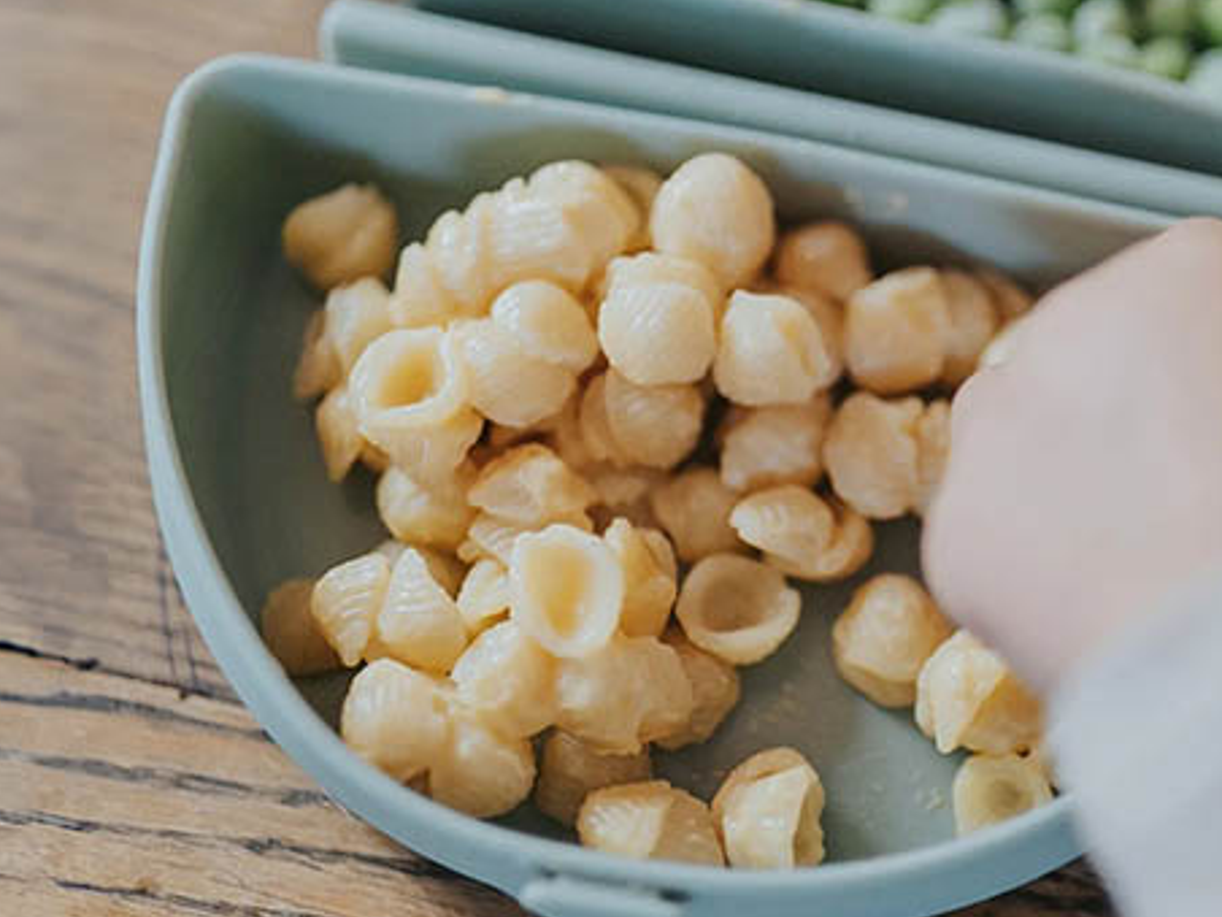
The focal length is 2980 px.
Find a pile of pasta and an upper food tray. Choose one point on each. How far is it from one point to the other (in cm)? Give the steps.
Pile of pasta: at (631, 499), depth ≈ 43.2 cm
Upper food tray: at (825, 31), depth ≈ 45.1 cm
Difference across the image ≈ 7.5 cm
Depth difference = 45.1 - 43.2 = 1.9 cm
Total distance = √(difference across the image² + depth difference²) = √(7.5² + 1.9²) = 7.7 cm
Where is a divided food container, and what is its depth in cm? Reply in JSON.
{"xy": [658, 109], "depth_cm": 44.5}
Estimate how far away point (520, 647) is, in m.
0.401
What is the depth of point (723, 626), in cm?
42.8
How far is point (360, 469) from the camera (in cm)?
44.1
